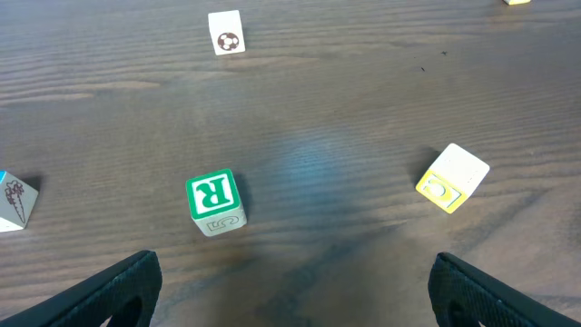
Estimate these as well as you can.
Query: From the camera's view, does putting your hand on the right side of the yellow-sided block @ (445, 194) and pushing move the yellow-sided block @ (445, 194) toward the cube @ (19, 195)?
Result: yes
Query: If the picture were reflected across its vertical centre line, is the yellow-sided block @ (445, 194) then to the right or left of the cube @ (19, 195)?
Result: left
